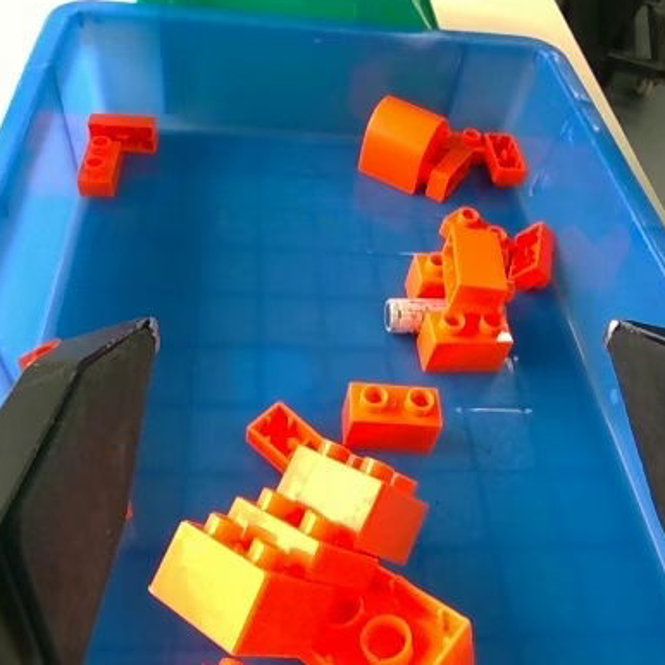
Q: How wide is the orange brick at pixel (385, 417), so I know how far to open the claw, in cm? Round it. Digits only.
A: 2
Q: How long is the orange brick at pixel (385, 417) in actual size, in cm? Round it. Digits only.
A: 3
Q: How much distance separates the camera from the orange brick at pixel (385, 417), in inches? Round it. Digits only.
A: 9
